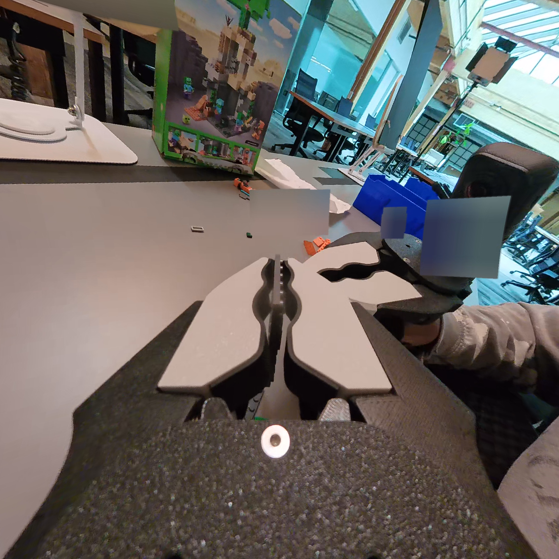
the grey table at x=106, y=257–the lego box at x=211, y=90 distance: 33.7 centimetres
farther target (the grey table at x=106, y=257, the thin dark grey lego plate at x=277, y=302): the grey table
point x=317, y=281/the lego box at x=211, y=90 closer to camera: point x=317, y=281
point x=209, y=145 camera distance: 44.2 centimetres
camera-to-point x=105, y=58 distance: 310.8 centimetres
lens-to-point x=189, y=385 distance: 6.3 centimetres
